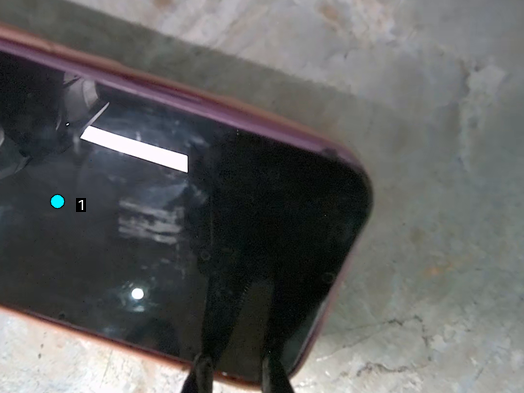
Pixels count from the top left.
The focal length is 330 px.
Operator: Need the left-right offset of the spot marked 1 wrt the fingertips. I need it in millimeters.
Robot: left 44 millimeters
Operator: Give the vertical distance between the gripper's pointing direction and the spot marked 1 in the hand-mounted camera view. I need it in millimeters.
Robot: up 46 millimeters
